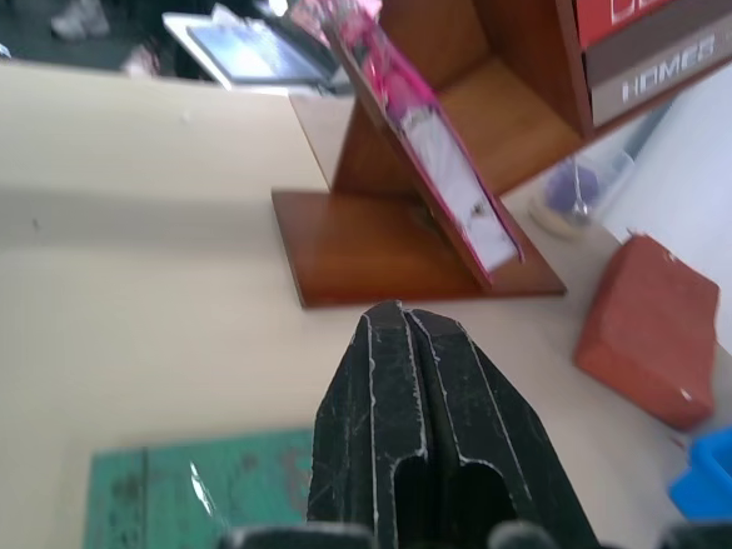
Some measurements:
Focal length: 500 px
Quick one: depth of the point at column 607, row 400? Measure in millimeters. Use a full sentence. Seen from the camera, the point at column 607, row 400 lies at a depth of 439 mm.
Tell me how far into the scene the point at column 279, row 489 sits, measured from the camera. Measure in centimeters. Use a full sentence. The range from the camera to the point at column 279, row 489 is 27.3 cm.
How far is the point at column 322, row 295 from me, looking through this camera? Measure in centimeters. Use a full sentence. The point at column 322, row 295 sits 40.8 cm from the camera.
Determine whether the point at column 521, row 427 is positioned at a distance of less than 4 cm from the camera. no
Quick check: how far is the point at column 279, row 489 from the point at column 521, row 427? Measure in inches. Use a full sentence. The Euclidean distance from the point at column 279, row 489 to the point at column 521, row 427 measures 9.5 in.
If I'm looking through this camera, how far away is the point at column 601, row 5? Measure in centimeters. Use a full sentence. Seen from the camera, the point at column 601, row 5 lies at a depth of 30.8 cm.
